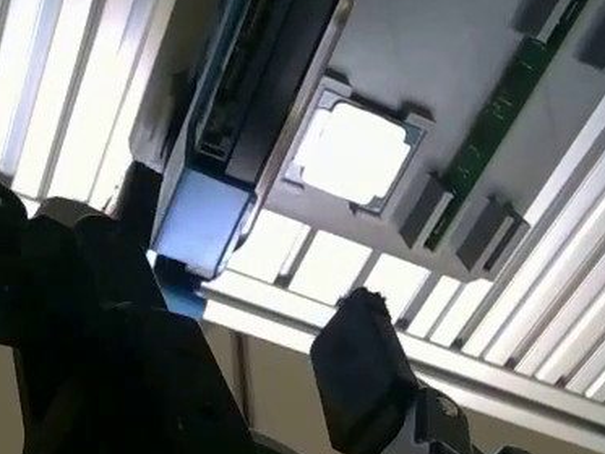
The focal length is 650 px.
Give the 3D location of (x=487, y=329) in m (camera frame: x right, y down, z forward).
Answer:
(0.109, 0.062, 0.393)

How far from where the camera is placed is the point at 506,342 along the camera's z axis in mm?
399

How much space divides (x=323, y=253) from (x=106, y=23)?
0.162m

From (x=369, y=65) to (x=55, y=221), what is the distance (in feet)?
0.736

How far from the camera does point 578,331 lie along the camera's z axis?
0.401m

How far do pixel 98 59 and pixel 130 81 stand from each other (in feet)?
0.059

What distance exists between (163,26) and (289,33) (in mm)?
161

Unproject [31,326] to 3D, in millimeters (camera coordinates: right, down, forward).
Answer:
(-43, 16, 97)

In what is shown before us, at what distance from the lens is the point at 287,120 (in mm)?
165

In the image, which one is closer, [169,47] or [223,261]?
[223,261]

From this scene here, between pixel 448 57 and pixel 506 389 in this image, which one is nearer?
pixel 448 57

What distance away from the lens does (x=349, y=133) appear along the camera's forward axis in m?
0.311

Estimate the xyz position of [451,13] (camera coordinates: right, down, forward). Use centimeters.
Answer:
(6.5, -9.4, 30.4)

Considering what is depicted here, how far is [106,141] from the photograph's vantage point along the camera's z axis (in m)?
0.319

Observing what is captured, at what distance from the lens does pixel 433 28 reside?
1.003 ft

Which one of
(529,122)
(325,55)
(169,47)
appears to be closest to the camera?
(325,55)

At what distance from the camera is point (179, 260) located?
6.90 inches

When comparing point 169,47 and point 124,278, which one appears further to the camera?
point 169,47

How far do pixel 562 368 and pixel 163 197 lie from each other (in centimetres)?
32.3

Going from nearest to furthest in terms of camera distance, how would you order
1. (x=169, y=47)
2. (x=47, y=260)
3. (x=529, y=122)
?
(x=47, y=260), (x=169, y=47), (x=529, y=122)

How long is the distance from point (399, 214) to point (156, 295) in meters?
0.248

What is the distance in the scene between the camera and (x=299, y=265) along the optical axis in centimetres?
36.1

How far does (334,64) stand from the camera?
30.5 centimetres
